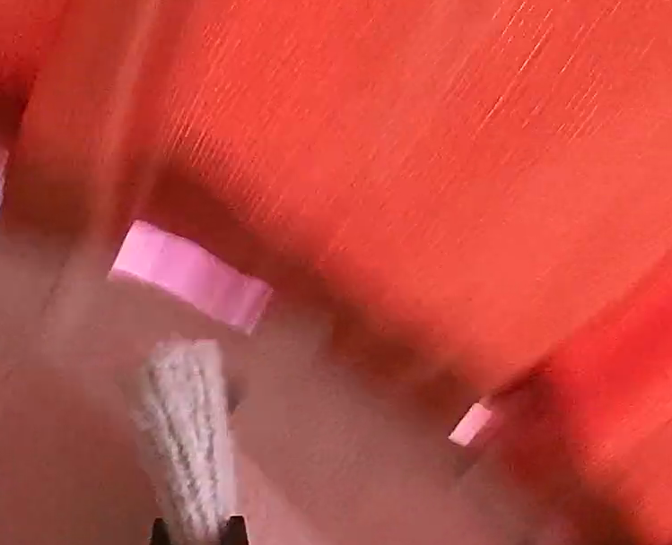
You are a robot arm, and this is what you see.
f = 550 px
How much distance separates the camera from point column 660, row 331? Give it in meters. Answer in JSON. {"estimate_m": 0.259}
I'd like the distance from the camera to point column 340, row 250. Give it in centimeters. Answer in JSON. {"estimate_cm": 23.6}
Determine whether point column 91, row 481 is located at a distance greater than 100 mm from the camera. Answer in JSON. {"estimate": true}
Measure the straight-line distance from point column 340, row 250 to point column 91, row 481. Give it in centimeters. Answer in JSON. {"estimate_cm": 13.8}
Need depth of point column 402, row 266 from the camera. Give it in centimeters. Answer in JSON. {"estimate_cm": 23.7}
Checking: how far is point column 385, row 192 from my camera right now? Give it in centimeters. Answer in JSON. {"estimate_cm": 21.8}
